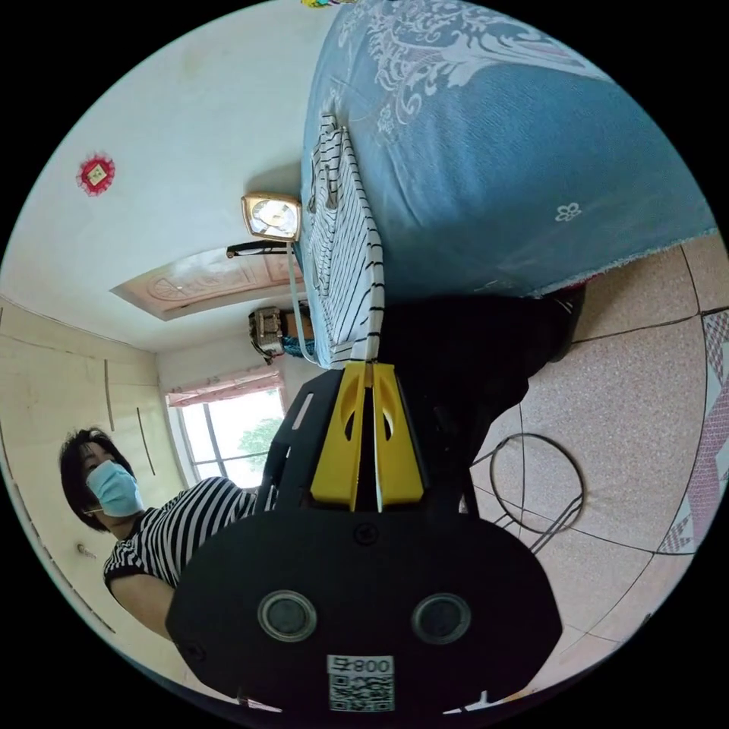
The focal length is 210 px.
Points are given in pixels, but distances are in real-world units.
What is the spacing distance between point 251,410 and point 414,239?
4.56 metres

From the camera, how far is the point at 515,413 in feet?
2.62

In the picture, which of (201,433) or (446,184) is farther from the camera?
(201,433)

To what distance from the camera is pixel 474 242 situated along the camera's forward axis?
0.18 metres

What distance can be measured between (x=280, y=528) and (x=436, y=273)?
0.29 m

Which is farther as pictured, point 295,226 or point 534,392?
point 295,226

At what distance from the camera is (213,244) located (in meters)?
1.37

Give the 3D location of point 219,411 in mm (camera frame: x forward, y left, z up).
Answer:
(3768, 3109, -874)

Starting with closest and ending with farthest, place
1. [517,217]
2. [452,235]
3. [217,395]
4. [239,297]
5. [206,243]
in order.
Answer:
[517,217], [452,235], [206,243], [239,297], [217,395]

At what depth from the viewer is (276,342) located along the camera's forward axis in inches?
120.12

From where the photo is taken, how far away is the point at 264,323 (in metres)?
2.98

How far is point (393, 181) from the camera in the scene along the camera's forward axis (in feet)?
0.61

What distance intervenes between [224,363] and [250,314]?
1.30 meters

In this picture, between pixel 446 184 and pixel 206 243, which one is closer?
pixel 446 184

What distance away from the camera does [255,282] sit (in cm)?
245.9

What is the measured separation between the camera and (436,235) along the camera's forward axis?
0.610ft

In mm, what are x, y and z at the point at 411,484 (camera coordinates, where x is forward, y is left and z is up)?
(62, -14, -37)

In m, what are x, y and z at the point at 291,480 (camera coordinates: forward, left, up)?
(0.061, 0.025, -0.036)

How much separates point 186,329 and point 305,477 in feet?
13.71

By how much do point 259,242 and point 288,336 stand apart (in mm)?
1758

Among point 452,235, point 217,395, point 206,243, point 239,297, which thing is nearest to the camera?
point 452,235

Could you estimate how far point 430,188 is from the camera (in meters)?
0.14

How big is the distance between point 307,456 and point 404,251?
0.810 feet
